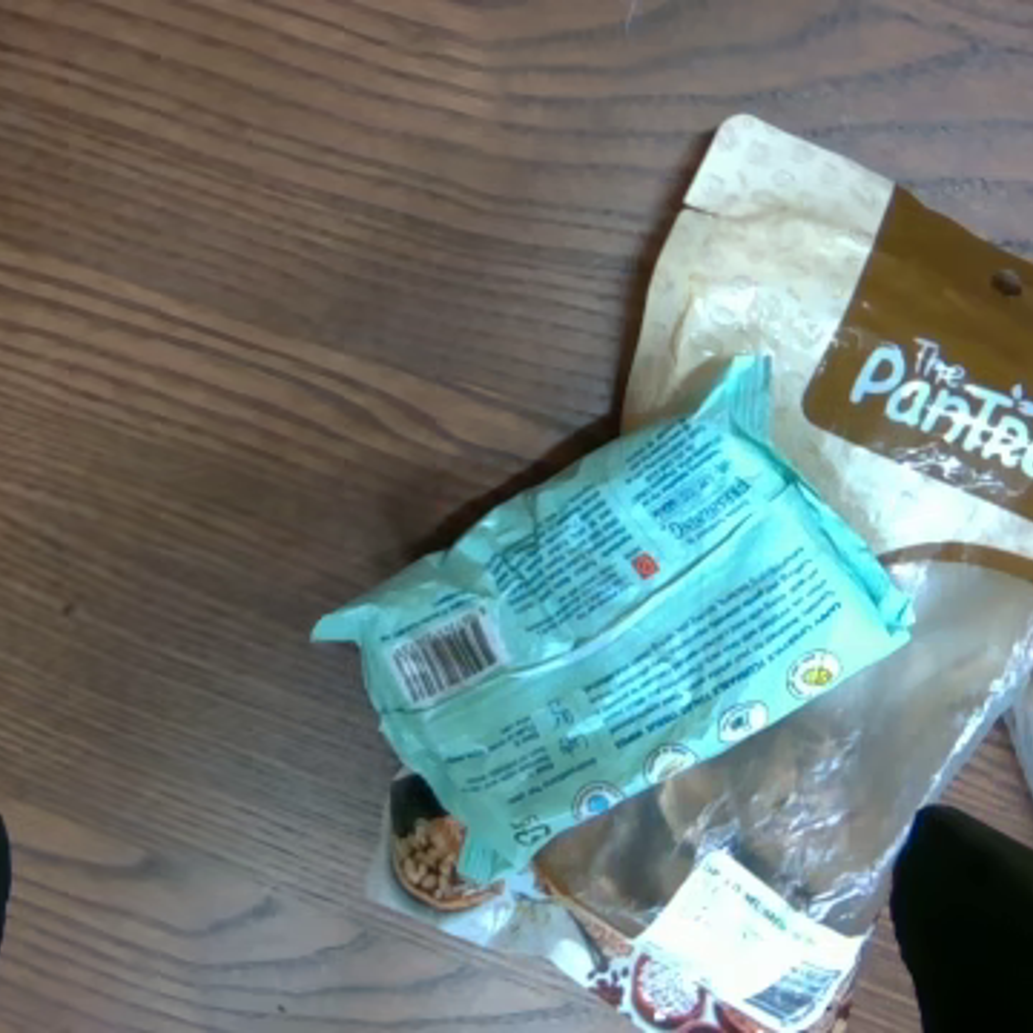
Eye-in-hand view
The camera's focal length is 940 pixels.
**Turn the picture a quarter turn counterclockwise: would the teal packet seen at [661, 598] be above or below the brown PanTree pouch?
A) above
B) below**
B

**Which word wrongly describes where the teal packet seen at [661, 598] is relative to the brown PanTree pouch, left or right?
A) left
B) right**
B

